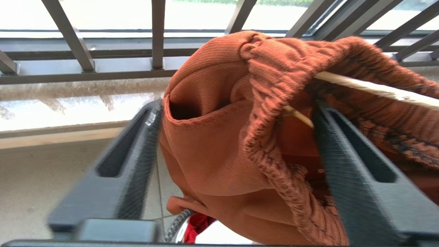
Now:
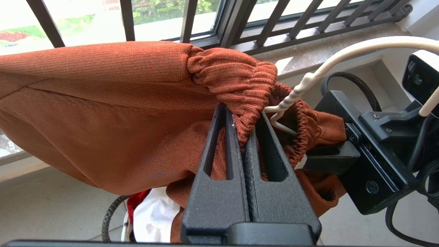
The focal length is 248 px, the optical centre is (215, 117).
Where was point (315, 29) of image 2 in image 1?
[428, 52]
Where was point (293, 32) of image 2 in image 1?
[407, 51]
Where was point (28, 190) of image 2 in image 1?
[66, 158]
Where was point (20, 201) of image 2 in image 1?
[57, 168]
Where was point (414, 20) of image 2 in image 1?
out of view
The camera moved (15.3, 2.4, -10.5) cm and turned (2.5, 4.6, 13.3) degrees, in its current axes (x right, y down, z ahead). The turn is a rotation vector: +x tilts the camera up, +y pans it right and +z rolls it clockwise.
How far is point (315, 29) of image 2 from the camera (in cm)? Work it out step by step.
Match in image 1: (428, 52)
Lens distortion: too large to triangulate
Depth ≈ 87.7 cm
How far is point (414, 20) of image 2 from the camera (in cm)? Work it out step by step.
Match in image 1: out of view, so can't triangulate
Depth ≈ 106.0 cm
